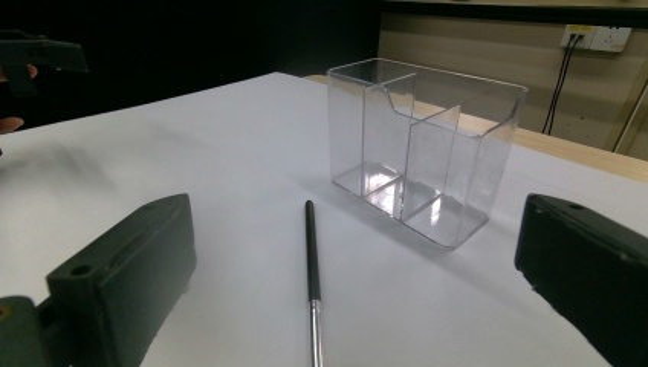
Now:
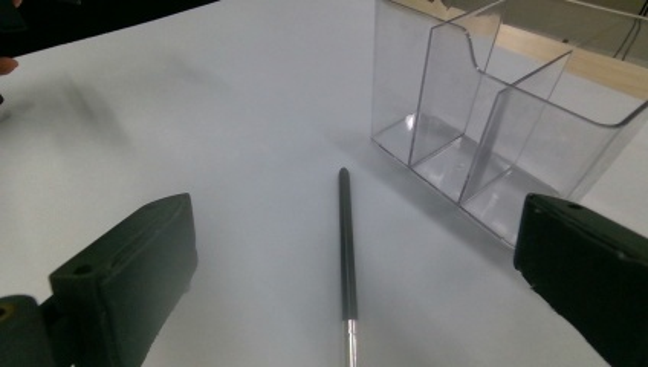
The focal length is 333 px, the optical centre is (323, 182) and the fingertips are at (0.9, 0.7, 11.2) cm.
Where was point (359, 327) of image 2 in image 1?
[322, 307]
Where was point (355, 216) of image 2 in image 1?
[318, 233]
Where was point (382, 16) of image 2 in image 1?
[332, 87]
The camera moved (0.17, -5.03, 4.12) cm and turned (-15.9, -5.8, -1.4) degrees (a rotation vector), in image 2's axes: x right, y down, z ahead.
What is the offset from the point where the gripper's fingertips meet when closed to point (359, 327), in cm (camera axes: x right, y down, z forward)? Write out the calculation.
Same point in image 1: (322, 307)
Lens distortion: small
With the camera's turn undone = (322, 307) rotated by (15.9, 5.8, 1.4) degrees = (353, 210)
Shift in y = 210 - 327 = -117 px
Pixels from centre = 210 - 182 = 28 px
Depth = (focal length * move down - pixels from centre * move ahead) / shift = (333 * (-5.03) - 28 * 4.12) / (-117) = (-1674.99 - 115.36) / (-117) = -1790.35 / (-117) = 15.3 cm
Right of the camera = (x - centre x) * depth / focal length = (359 - 323) * 15.3 / 333 = 1.7 cm
Down from the camera = (y - centre y) * depth / focal length = (327 - 182) * 15.3 / 333 = 6.7 cm
Offset = (right, down, depth) - fingertips = (1.7, 6.7, 15.3) - (0.9, 0.7, 11.2) = (0.8, 6.0, 4.1) cm
Between the fingers? no
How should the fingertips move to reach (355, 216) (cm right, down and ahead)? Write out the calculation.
Same point in image 1: (318, 233)
Lens distortion: small
With the camera's turn undone = (318, 233) rotated by (15.9, 5.8, 1.4) degrees = (352, 140)
Shift in y = 140 - 216 = -76 px
Pixels from centre = 140 - 182 = -42 px
Depth = (focal length * move down - pixels from centre * move ahead) / shift = (333 * (-5.03) - (-42) * 4.12) / (-76) = (-1674.99 - (-173.04)) / (-76) = -1501.95 / (-76) = 19.8 cm
Right of the camera = (x - centre x) * depth / focal length = (355 - 323) * 19.8 / 333 = 1.9 cm
Down from the camera = (y - centre y) * depth / focal length = (216 - 182) * 19.8 / 333 = 2.0 cm
Offset = (right, down, depth) - fingertips = (1.9, 2.0, 19.8) - (0.9, 0.7, 11.2) = (1.0, 1.3, 8.6) cm
Between the fingers? no
